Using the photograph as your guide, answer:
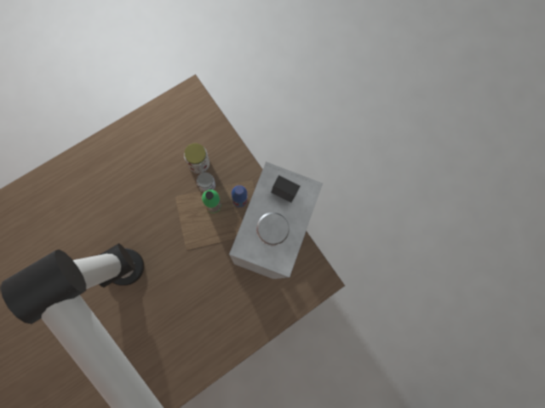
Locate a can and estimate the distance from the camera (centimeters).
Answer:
(272, 229), 105.8 centimeters

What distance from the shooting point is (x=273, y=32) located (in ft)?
8.466

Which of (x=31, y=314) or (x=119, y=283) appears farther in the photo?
(x=119, y=283)

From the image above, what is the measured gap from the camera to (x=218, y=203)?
156.1 cm

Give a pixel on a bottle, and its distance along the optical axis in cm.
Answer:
(239, 196), 153.3 cm

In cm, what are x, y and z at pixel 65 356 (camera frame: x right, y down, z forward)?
(-77.0, 57.0, 154.0)

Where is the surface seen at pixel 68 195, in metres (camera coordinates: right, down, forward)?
(-0.815, -0.032, 1.651)

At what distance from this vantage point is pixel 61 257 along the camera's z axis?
875mm

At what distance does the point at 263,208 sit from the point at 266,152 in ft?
4.484

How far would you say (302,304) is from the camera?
1.635m

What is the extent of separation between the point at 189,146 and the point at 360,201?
119.7cm

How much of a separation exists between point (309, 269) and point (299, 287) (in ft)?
0.270

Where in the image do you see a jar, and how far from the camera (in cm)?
(205, 182), 160.1 cm

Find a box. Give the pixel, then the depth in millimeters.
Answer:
(285, 189), 1032 millimeters

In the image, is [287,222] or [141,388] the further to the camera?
[287,222]

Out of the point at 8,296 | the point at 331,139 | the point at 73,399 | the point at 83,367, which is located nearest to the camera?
the point at 8,296

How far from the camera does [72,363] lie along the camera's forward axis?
5.044 ft

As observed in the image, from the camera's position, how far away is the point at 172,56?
8.214 ft

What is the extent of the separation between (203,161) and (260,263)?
653mm

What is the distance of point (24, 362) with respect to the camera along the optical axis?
152.7 cm

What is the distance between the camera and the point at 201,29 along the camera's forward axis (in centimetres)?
255.1
